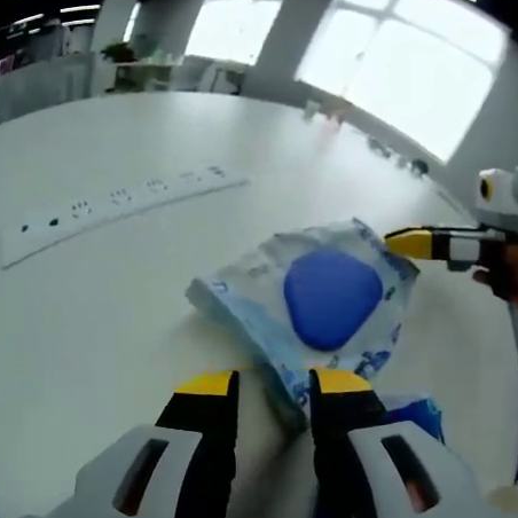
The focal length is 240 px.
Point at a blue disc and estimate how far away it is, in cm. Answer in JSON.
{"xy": [334, 289], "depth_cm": 18.8}
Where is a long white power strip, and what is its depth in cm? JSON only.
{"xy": [72, 217], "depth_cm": 16.1}
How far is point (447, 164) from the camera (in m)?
1.485
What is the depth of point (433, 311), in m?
0.249
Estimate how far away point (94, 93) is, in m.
1.535
